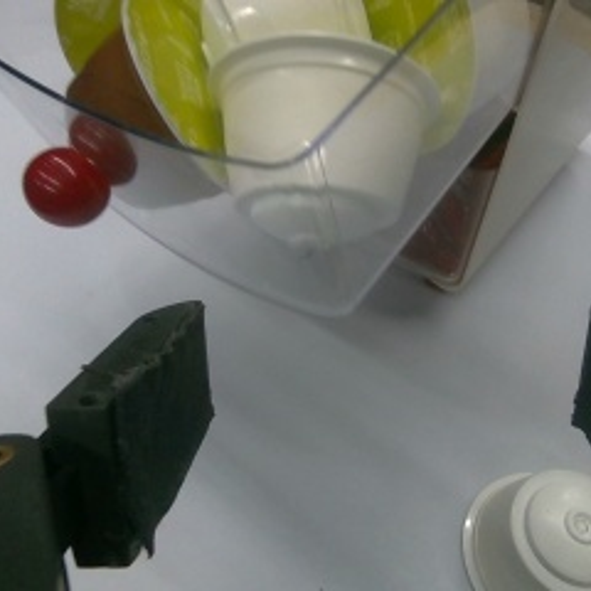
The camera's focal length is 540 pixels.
From the image, the width of the cup @ (284, 80) is estimated at 4 centimetres.
